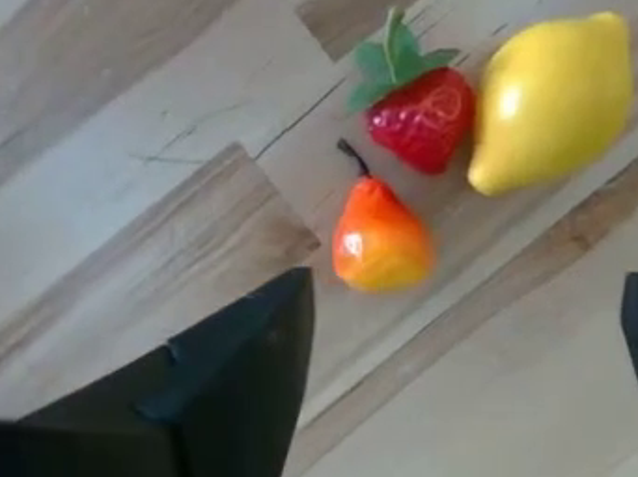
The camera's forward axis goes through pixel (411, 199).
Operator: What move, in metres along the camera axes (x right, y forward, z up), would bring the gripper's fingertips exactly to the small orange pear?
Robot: (-0.020, 0.067, 0.007)
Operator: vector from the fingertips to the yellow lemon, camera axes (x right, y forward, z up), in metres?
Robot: (0.029, 0.056, 0.047)
